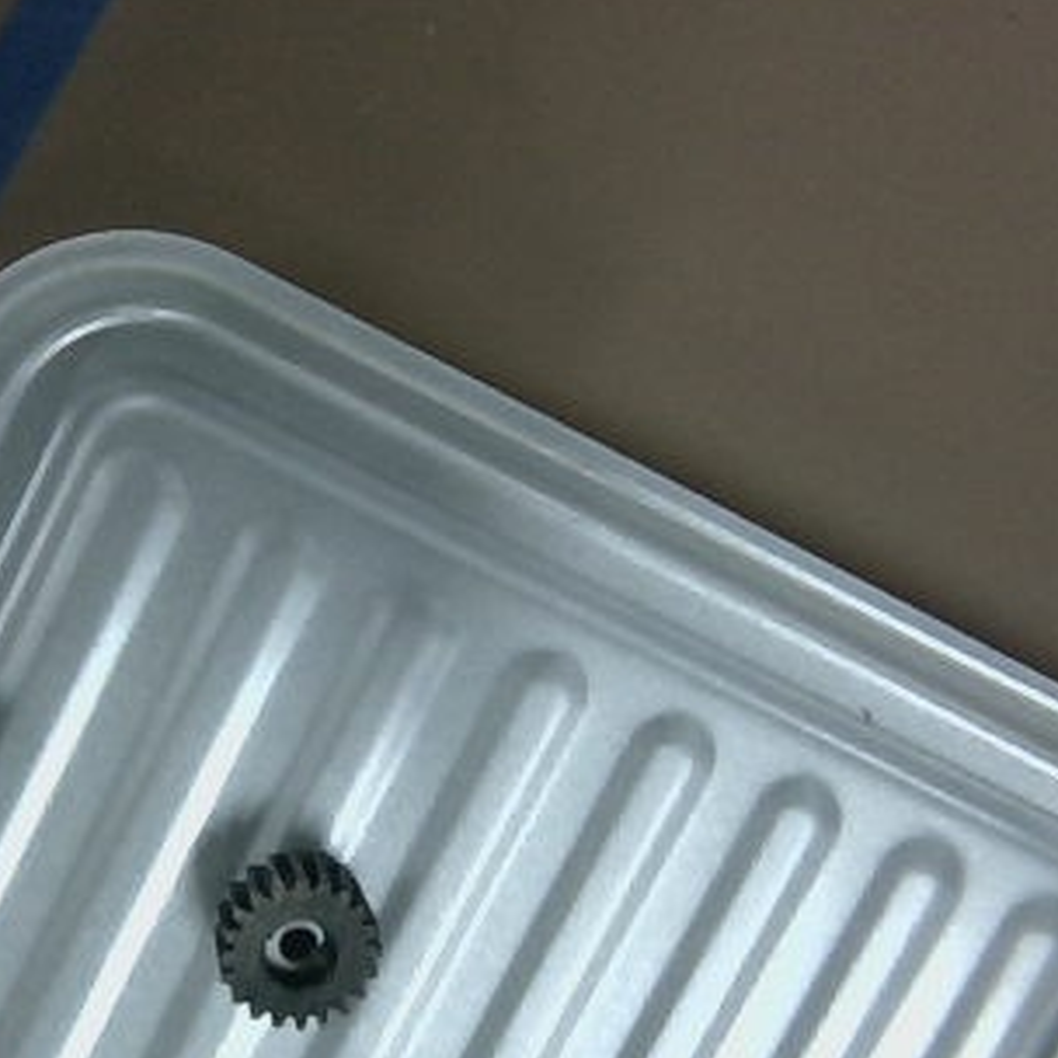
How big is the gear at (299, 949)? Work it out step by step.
Physical size ≈ 2.1 cm
Opposite edges: (257, 864), (330, 1010)
Size in the image = sqrt((330 - 257)^2 + (1010 - 864)^2) = 163 px
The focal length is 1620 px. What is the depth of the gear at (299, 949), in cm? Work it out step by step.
Distance from the camera = focal length * physical size / size in the image = 1620 * 2.1 / 163 = 20.9 cm
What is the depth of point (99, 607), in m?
0.21
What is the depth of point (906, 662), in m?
0.22
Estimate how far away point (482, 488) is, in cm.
21.1
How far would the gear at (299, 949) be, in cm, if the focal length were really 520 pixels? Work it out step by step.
Distance from the camera = focal length * physical size / size in the image = 520 * 2.1 / 163 = 6.7 cm
